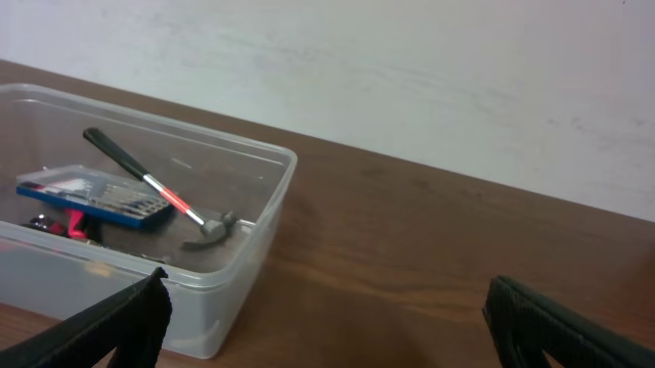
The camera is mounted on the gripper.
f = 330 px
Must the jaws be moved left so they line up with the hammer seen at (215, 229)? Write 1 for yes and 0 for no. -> 1
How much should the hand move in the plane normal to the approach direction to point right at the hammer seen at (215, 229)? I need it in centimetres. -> 11.4 cm to the left / 11.5 cm down.
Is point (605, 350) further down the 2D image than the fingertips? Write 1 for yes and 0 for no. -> 1.
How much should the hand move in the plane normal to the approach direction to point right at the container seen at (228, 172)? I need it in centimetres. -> 10.5 cm to the left / 6.8 cm down.
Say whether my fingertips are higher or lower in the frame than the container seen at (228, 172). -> Lower.
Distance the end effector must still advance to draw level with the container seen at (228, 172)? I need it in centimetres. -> About 25.8 cm.
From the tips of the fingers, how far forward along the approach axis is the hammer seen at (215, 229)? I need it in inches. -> About 8.6 in.
